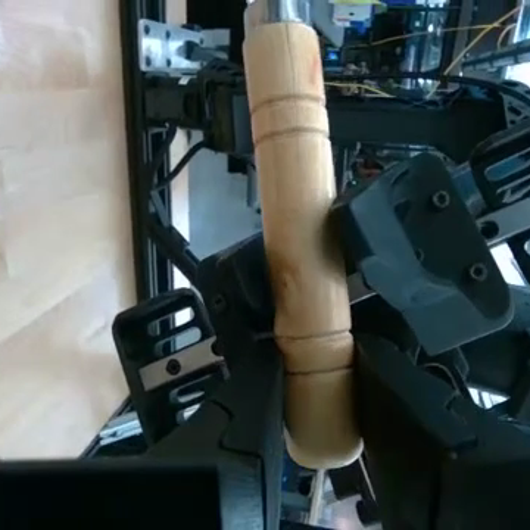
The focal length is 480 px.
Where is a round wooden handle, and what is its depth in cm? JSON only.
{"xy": [281, 43], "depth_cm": 9.7}
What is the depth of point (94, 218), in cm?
48.5
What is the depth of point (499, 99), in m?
0.445
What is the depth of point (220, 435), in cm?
6.3
